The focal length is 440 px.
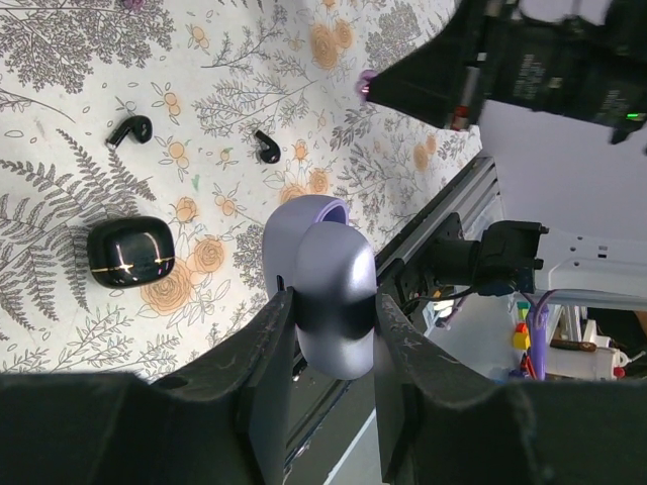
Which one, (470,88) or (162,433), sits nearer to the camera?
(162,433)

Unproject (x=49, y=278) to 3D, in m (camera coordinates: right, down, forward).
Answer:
(-0.161, 0.021, 0.260)

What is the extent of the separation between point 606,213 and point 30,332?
32.86 inches

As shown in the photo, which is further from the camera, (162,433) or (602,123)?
(602,123)

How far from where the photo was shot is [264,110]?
388mm

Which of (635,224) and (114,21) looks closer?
(114,21)

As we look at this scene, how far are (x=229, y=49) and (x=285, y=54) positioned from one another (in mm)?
65

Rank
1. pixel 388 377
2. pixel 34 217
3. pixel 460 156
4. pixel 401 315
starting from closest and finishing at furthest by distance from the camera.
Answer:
1. pixel 388 377
2. pixel 401 315
3. pixel 34 217
4. pixel 460 156

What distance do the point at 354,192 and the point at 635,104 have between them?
0.895 feet

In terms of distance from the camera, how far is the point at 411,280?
0.56 metres

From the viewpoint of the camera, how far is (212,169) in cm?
34.6

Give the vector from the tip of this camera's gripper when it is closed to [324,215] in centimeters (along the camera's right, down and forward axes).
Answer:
(-0.3, -3.0, 0.6)

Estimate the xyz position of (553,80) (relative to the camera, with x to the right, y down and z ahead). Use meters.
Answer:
(0.158, -0.111, 0.291)

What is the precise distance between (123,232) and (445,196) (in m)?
0.51

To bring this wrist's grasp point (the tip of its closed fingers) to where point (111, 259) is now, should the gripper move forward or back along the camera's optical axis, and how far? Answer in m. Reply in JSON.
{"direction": "forward", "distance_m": 0.117}

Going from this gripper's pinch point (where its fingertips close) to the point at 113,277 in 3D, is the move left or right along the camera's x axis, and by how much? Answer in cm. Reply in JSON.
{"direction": "left", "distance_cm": 13.1}

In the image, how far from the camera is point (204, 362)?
8.6 centimetres

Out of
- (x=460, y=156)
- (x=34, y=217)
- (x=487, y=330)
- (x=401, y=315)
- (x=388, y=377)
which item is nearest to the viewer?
(x=388, y=377)

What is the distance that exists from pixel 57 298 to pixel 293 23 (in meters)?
0.32

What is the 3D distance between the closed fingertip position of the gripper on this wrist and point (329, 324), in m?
0.01

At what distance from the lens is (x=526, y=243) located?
507mm

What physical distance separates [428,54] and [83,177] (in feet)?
0.83

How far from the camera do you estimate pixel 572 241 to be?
1.587 feet

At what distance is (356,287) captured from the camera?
5.35 inches

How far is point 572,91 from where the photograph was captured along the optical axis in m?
0.29

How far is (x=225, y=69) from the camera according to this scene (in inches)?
14.07

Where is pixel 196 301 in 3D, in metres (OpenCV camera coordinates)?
(-0.096, 0.045, 0.334)
